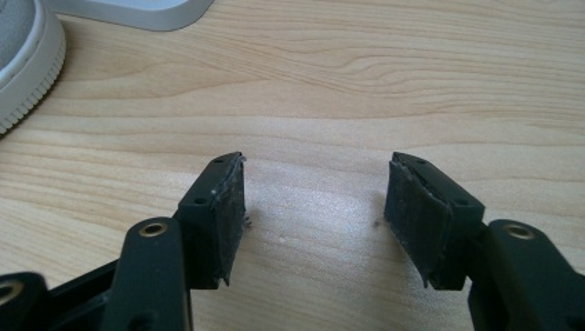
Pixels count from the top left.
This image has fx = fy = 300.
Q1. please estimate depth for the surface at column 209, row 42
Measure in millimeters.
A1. 158 millimeters

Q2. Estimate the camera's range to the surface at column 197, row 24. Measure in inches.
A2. 6.5 inches

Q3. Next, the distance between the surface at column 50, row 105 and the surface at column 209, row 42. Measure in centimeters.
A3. 8.1 centimeters

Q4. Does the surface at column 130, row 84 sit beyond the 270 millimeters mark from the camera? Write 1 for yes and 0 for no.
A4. 0

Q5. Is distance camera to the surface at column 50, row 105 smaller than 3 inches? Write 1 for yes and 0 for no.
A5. 0

